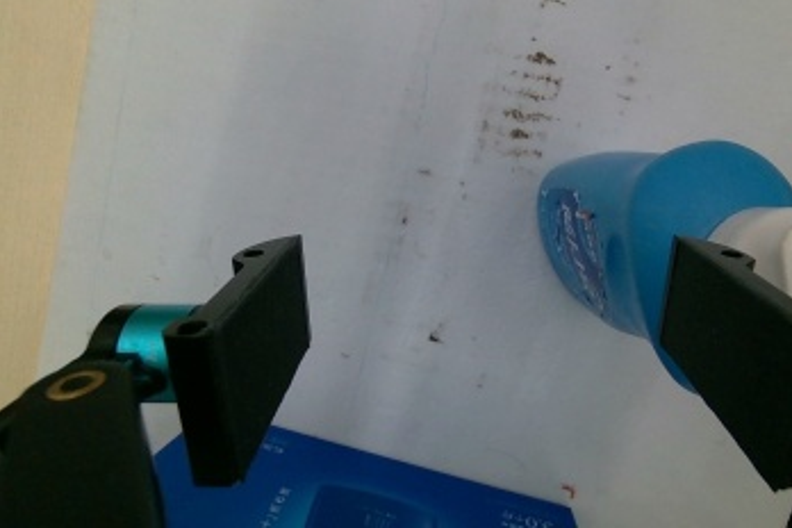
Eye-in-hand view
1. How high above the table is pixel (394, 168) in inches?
0 inches
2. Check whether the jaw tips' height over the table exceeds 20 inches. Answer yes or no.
no
